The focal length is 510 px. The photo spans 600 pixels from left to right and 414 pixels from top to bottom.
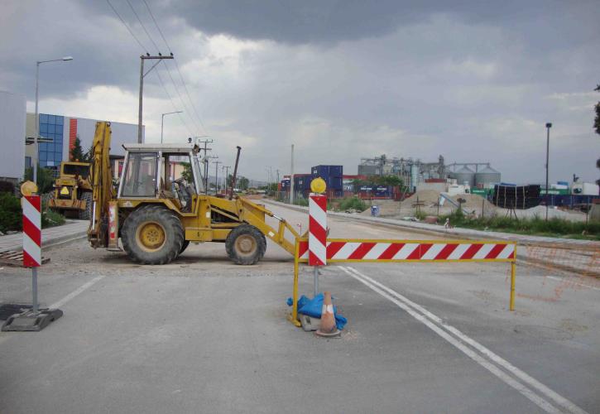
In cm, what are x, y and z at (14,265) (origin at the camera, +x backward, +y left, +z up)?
(-1093, 615, -126)

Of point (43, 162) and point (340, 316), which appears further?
point (43, 162)

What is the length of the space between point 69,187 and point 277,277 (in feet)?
61.6

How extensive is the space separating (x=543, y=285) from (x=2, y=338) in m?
9.59

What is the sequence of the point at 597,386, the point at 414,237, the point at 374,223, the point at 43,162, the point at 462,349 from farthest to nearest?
the point at 43,162 > the point at 374,223 > the point at 414,237 > the point at 462,349 > the point at 597,386

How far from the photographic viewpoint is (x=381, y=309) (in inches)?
299

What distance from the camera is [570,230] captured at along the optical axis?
24172 mm

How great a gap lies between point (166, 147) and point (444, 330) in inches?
319

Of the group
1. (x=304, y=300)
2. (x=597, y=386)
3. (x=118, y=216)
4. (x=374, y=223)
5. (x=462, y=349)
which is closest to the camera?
(x=597, y=386)

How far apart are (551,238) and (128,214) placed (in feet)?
58.9

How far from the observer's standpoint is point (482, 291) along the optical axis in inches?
371

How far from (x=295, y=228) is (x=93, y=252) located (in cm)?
1152

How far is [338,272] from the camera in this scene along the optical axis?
11258mm

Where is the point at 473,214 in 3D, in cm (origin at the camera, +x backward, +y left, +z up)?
(-3111, -1066, -48)

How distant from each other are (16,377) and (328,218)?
34840 millimetres

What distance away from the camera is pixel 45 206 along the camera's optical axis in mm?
23406

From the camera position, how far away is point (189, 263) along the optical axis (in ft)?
40.0

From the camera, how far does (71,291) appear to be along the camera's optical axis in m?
8.63

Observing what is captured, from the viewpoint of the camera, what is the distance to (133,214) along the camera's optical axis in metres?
11.7

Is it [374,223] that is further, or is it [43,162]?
[43,162]

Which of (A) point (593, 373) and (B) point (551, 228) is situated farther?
(B) point (551, 228)

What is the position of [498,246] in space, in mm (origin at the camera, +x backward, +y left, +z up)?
(-7609, -2979, -590)

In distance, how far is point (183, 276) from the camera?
1038cm
